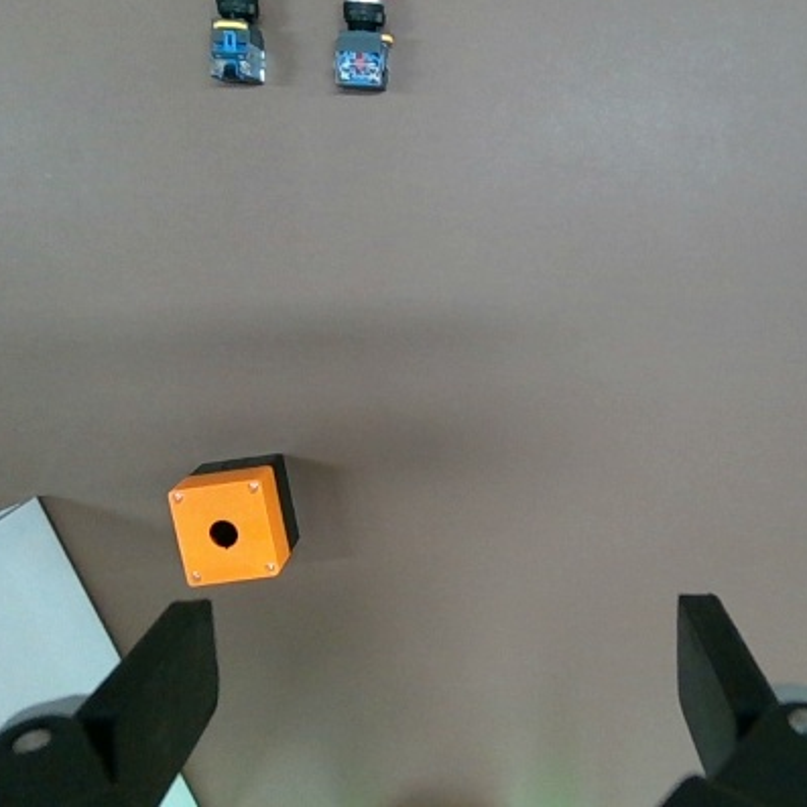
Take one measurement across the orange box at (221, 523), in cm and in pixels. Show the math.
Real span ≈ 8.9 cm
Opposite edges: (175, 531), (294, 511)
Span in the image = √((294 - 175)² + (531 - 511)²) = 121 px
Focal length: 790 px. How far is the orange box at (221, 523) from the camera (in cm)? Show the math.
Distance = focal length · real span / span in the image = 790 · 8.9 / 121 = 58.1 cm
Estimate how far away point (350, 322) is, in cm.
62.9
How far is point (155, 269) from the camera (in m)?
0.62
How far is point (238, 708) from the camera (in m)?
0.68
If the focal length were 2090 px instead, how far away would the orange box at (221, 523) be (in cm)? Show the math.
Distance = focal length · real span / span in the image = 2090 · 8.9 / 121 = 153.7 cm
